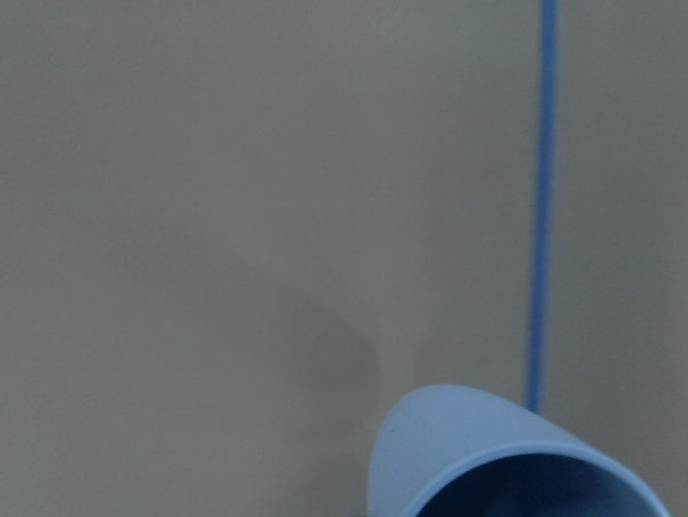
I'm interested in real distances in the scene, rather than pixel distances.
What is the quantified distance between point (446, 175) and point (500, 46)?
0.257 feet

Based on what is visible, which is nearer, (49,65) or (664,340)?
(49,65)

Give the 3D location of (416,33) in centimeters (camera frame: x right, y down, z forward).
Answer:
(3.8, -11.9, 28.2)

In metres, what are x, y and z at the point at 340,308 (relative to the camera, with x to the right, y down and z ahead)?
(-0.002, 0.026, 0.277)

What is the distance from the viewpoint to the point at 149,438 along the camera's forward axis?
0.839 ft

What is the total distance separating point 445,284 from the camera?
0.29 meters

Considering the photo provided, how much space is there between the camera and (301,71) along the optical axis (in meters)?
0.27

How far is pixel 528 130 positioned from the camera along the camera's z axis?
0.991ft

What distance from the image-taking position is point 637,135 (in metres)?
0.32

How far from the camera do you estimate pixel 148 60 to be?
248 mm

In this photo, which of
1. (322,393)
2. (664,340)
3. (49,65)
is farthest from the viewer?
(664,340)

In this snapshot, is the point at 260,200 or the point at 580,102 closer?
the point at 260,200

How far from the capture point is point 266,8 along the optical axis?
10.27 inches

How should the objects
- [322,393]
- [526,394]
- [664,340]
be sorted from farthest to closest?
[664,340]
[526,394]
[322,393]

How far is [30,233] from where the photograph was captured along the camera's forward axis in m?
0.24

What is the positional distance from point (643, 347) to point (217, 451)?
26.2 cm

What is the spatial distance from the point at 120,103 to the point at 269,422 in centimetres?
17.1

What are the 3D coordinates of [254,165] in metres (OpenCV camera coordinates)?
(-0.044, -0.046, 0.263)

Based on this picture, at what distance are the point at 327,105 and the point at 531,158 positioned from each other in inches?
4.79

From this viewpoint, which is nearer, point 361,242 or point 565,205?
point 361,242

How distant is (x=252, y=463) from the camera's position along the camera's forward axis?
0.883ft

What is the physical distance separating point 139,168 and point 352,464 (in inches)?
7.36

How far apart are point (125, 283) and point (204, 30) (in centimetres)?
12.7
